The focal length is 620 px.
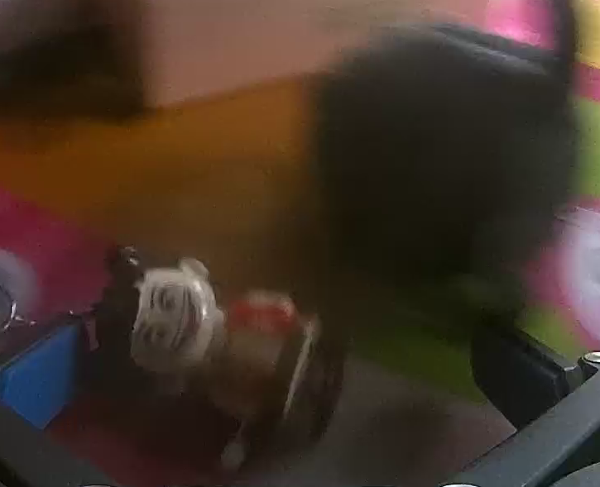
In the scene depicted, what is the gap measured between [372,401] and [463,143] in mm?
70

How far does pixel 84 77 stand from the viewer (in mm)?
253

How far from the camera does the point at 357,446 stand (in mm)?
149

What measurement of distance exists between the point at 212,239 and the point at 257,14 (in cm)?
9.6

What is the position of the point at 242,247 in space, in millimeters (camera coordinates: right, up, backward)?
(-18, -1, -193)

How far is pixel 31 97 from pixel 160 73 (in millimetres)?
64

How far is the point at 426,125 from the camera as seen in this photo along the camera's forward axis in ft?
0.51

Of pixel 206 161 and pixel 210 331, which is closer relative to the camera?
pixel 210 331

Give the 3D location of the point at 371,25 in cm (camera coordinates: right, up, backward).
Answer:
(3.3, 9.8, -26.6)

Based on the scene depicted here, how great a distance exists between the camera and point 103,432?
14.3 cm

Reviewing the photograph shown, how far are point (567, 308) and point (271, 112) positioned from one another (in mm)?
137

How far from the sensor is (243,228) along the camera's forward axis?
0.20m

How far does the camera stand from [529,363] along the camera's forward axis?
0.11 meters

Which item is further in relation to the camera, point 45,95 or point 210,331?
point 45,95

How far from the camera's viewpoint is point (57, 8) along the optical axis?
24.5cm

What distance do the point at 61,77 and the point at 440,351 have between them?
0.20 meters

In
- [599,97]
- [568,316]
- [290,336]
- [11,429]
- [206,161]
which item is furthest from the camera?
[599,97]

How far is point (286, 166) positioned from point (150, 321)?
10.5 centimetres

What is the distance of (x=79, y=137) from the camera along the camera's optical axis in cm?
22.4

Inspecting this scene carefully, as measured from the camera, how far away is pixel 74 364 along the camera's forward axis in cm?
12.1

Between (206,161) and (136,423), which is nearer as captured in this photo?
(136,423)

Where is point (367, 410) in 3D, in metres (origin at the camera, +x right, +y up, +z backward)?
(0.018, -0.044, -0.157)

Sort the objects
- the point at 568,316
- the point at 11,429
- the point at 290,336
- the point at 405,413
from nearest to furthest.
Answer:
the point at 11,429, the point at 290,336, the point at 405,413, the point at 568,316
